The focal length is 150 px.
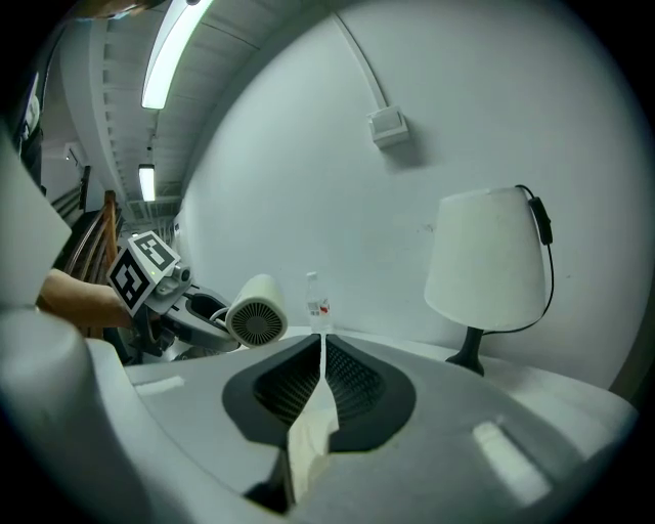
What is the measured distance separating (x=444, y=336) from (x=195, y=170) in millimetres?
2488

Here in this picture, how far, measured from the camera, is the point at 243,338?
0.160 metres

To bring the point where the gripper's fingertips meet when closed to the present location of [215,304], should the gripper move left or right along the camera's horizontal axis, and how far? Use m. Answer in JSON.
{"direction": "left", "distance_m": 0.171}

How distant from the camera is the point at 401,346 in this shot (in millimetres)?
381

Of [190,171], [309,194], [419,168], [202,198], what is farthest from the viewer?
[190,171]

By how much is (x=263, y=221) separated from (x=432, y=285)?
69.1 centimetres

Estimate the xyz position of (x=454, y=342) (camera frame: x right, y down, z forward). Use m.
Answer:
(0.352, 0.225, 0.318)

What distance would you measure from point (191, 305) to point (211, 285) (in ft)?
5.587

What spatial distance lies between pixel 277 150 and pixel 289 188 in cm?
19.1

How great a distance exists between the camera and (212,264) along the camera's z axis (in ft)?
4.296

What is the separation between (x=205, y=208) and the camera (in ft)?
4.008

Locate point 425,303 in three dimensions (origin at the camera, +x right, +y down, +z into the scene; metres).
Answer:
(0.263, 0.116, 0.359)

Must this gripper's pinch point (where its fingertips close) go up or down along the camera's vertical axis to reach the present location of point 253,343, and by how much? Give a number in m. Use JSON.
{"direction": "down", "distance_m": 0.048}

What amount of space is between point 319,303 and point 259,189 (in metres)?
0.593

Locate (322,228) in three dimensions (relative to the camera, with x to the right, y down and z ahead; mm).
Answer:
(-8, -102, 502)

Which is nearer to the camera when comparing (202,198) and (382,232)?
(382,232)

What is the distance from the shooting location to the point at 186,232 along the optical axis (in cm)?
203.3

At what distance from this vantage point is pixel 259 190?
668 millimetres

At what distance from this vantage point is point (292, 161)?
52.3cm

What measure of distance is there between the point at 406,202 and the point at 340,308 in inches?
15.32

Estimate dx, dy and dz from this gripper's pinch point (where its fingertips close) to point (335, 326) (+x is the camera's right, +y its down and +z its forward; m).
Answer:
(0.044, 0.199, 0.443)

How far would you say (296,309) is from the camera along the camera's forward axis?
662 millimetres

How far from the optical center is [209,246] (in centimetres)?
128.6

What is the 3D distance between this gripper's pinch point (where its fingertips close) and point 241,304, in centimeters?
9.7

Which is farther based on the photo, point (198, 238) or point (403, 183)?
point (198, 238)

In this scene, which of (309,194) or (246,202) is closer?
(309,194)

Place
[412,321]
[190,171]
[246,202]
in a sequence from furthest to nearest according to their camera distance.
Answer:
[190,171]
[246,202]
[412,321]
